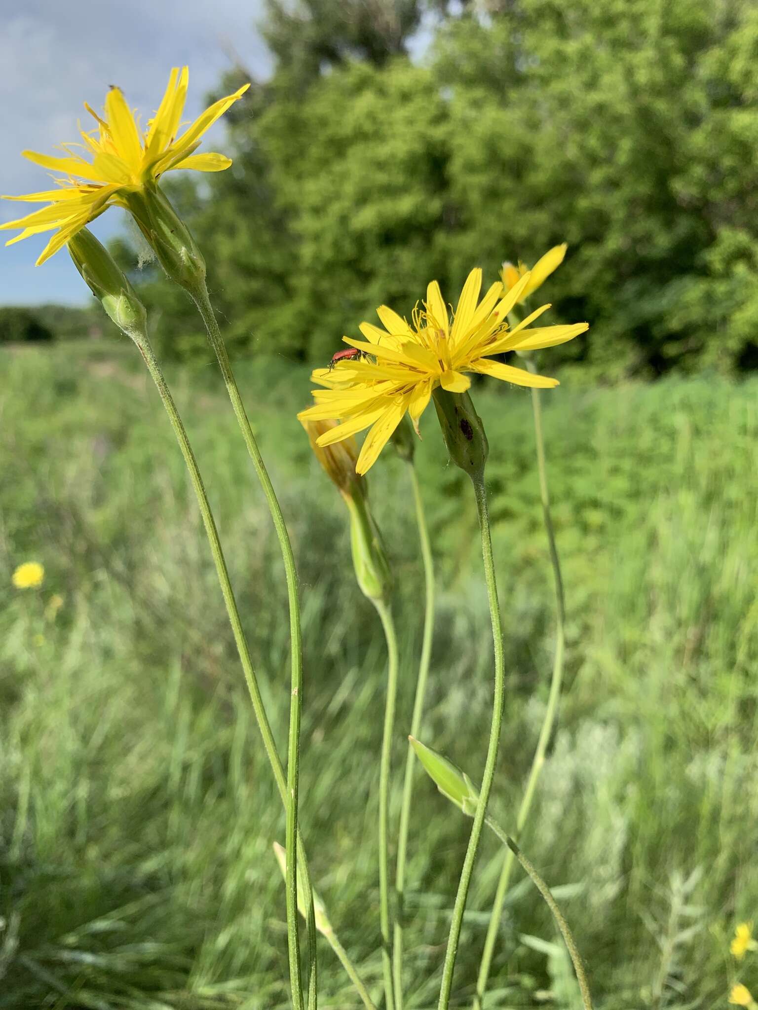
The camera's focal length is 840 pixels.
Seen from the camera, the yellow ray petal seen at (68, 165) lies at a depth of 0.13 meters.
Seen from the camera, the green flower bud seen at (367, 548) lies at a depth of 0.18 meters.
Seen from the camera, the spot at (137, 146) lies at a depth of 0.13 meters.
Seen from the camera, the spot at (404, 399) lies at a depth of 0.14 meters.
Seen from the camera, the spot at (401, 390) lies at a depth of 0.14 meters.
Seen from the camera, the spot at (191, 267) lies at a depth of 0.13 meters.
